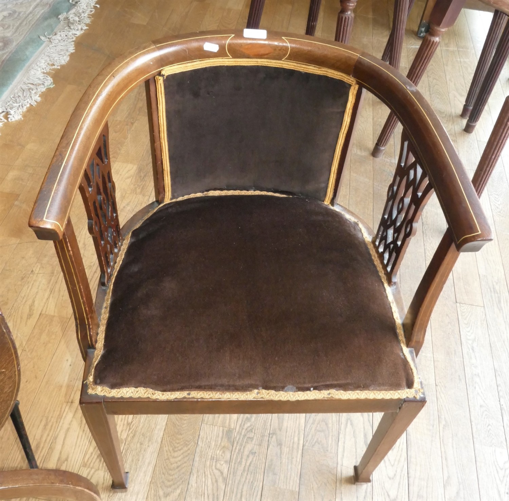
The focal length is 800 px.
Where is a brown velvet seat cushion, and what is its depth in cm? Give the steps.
Pixel: (249, 301)
Edge pixels: (112, 296), (389, 306)
Size in the image = √((389 − 112)² + (306 − 296)²) = 277 px
True size ≈ 42.9 cm
Depth = focal length × true size ÷ size in the image = 800 × 42.9 ÷ 277 = 123.9 cm
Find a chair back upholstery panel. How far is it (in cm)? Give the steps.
Pixel: (253, 129)
Edge pixels: (161, 129), (344, 129)
Size in the image = 344 − 161 = 183 px
True size ≈ 30.9 cm
Depth = focal length × true size ÷ size in the image = 800 × 30.9 ÷ 183 = 135.1 cm
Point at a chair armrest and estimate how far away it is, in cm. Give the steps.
Pixel: (430, 151)
Edge pixels: (369, 55), (483, 244)
Size in the image = √((483 − 369)² + (244 − 55)²) = 221 px
True size ≈ 32.3 cm
Depth = focal length × true size ÷ size in the image = 800 × 32.3 ÷ 221 = 116.9 cm
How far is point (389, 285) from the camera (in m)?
1.311
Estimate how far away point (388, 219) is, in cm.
135.9
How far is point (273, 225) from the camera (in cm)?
136.0
